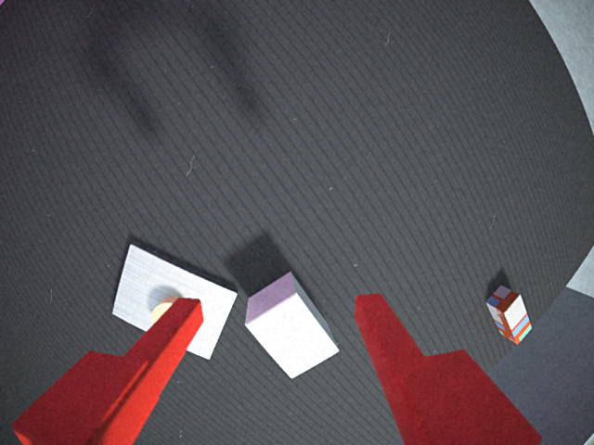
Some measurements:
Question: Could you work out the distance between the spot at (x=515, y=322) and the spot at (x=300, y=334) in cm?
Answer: 24.3 centimeters

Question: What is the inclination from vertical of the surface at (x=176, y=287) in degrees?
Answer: 90 degrees

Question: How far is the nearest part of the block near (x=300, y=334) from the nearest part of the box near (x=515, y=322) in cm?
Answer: 18.6 centimeters

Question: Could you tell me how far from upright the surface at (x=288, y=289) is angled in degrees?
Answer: 0 degrees

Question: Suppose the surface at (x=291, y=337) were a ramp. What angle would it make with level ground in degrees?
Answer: 0 degrees

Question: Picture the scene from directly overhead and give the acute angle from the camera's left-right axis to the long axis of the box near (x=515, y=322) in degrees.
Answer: 50 degrees

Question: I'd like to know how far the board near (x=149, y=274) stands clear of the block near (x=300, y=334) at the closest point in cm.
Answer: 1.1 centimeters

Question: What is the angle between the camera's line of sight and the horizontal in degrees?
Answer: 80 degrees

